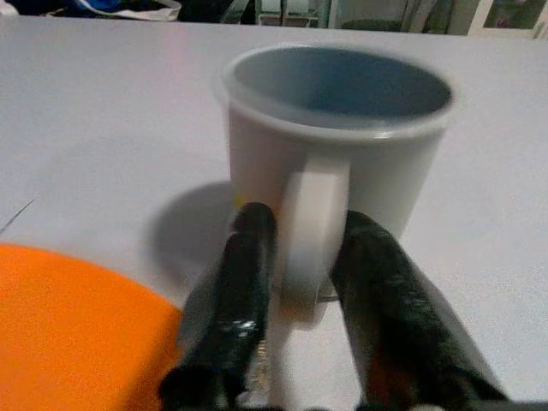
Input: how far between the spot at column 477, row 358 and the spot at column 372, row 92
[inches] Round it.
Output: It's about 4 inches.
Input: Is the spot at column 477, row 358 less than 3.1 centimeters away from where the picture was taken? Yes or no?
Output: No.
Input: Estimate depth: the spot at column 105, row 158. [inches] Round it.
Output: Approximately 9 inches.
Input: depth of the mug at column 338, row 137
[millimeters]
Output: 88 millimeters, roughly.
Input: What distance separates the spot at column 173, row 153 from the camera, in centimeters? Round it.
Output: Roughly 22 centimeters from the viewpoint.
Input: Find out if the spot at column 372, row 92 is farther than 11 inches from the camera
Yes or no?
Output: No.
